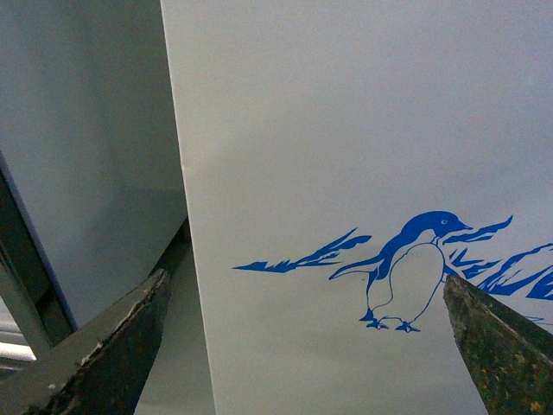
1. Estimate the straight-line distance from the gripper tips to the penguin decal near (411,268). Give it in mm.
199 millimeters
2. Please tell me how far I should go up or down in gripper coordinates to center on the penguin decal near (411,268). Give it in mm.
down: 106 millimeters
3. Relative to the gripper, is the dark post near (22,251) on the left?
yes
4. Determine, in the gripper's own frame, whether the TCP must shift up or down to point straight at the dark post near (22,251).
down
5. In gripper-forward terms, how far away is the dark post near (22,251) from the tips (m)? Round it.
0.25 meters
